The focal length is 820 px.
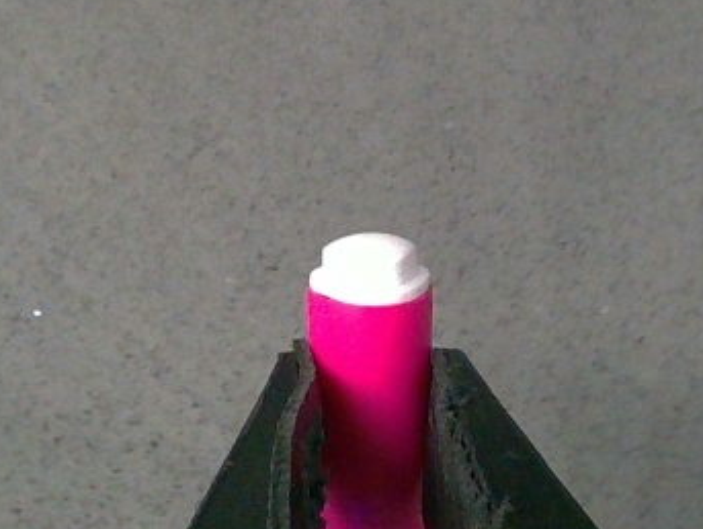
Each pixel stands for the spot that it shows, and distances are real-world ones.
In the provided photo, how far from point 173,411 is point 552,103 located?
0.250 meters

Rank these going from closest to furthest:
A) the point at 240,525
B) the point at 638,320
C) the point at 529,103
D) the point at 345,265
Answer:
the point at 240,525 → the point at 345,265 → the point at 638,320 → the point at 529,103

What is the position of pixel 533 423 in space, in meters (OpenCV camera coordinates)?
(0.076, 0.066, 0.351)

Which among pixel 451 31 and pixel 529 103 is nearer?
pixel 529 103

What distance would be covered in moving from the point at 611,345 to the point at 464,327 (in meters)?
0.064

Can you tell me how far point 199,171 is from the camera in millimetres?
465

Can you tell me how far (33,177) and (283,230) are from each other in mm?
175

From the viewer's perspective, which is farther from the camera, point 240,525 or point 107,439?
point 107,439

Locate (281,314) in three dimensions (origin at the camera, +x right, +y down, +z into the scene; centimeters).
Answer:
(-3.5, 2.4, 40.4)

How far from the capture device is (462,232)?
406 mm

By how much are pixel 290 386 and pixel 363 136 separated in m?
0.371

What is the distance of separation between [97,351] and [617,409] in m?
0.251

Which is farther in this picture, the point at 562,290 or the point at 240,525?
the point at 562,290

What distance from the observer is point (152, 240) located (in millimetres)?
447

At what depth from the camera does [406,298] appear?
9.3 centimetres

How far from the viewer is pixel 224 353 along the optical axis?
40.0cm

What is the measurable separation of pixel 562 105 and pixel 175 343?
236 mm

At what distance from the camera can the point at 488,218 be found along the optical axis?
0.407 metres

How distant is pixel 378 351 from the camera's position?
0.093 m

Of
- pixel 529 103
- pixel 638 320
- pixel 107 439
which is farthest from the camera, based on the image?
pixel 529 103

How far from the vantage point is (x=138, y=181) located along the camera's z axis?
1.548ft

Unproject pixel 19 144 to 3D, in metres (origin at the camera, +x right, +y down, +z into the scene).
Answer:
(-0.213, -0.077, 0.510)

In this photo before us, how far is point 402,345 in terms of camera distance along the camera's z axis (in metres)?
0.094
